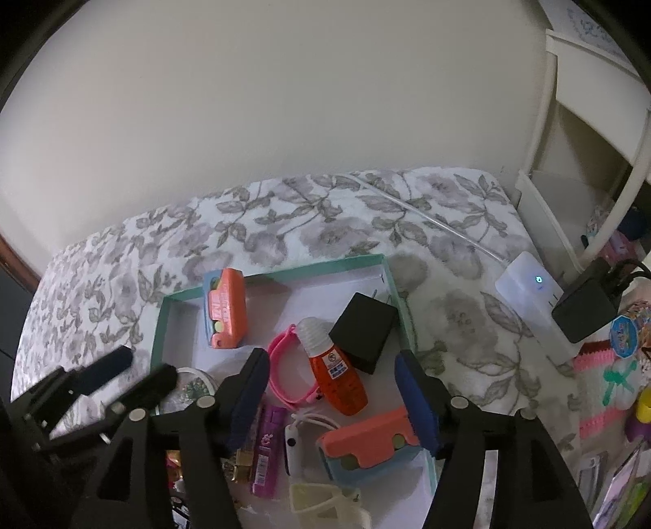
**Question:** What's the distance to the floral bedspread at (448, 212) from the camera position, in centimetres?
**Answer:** Somewhere near 27.1 centimetres.

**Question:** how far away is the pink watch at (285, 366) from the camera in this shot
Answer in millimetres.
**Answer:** Depth: 199 millimetres.

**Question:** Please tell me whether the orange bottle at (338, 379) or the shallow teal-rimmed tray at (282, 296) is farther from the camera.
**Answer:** It would be the shallow teal-rimmed tray.

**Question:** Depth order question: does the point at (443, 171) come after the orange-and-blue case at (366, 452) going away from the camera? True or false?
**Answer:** True.

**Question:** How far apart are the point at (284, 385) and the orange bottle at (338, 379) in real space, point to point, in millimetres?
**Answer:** 58 millimetres or so.

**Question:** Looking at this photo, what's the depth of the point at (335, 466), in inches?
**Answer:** Roughly 4.7 inches.

